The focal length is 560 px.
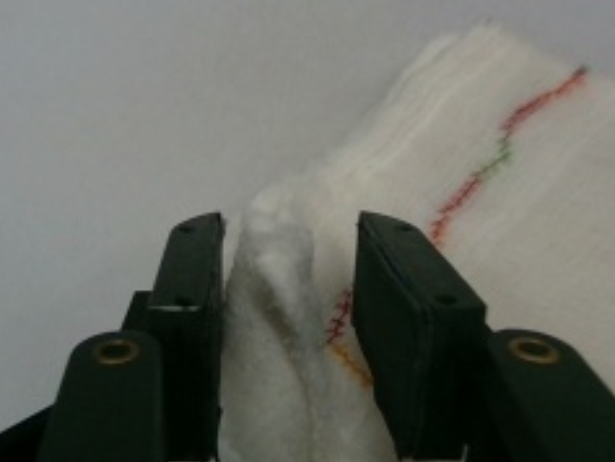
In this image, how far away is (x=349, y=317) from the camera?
4.46 inches

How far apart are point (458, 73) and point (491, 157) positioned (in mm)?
29

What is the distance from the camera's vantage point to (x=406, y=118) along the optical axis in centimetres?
16.0

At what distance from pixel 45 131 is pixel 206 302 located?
124 mm

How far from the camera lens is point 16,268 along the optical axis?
147mm

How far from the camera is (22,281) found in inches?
5.71

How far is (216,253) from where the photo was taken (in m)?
0.092

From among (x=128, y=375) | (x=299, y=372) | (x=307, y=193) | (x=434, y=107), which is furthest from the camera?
(x=434, y=107)

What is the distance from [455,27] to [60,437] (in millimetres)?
171

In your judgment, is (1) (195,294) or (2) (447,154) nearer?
(1) (195,294)

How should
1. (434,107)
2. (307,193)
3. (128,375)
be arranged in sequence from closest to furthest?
(128,375), (307,193), (434,107)

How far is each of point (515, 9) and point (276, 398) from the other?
0.150 meters

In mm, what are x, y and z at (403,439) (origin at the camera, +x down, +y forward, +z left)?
(29, 81, -13)

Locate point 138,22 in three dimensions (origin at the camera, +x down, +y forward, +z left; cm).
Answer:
(-7.4, 19.2, 6.0)

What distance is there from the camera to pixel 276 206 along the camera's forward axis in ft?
0.436

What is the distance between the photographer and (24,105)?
6.91 inches

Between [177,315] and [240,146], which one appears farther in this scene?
[240,146]

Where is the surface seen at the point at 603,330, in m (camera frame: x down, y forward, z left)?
(0.022, 0.133, -0.065)

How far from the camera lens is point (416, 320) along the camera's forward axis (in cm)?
7.7

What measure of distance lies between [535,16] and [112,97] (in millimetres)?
136

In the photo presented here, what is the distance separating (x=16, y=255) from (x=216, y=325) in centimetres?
9.1

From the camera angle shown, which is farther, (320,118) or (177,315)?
(320,118)

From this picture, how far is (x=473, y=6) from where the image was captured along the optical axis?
7.37 inches
